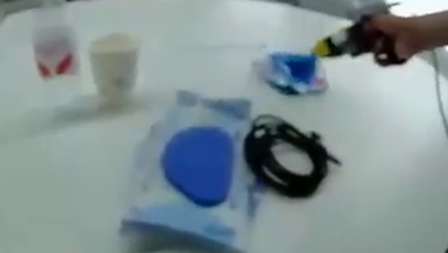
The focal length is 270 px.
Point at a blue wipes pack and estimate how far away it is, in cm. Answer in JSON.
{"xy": [196, 170], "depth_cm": 26.2}
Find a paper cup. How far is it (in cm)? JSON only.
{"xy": [113, 66], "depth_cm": 29.7}
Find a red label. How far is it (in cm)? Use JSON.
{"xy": [51, 40], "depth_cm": 23.6}
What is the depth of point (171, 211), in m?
0.224
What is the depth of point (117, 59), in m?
0.291
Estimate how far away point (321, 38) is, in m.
0.784
